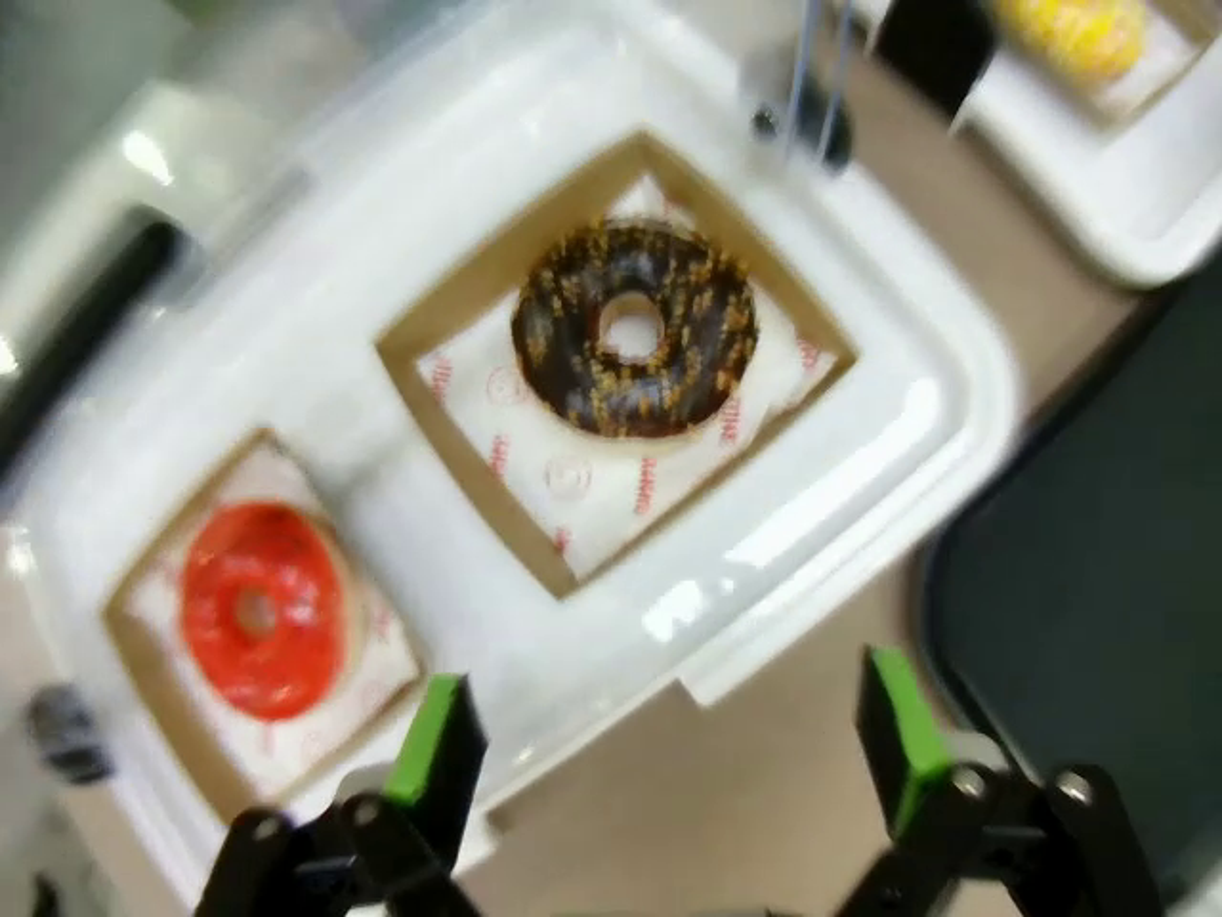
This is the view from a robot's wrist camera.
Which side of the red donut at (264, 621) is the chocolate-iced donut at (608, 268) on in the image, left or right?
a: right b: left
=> a
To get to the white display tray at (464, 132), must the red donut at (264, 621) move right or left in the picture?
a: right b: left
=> a
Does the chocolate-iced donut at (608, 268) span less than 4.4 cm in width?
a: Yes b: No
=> b
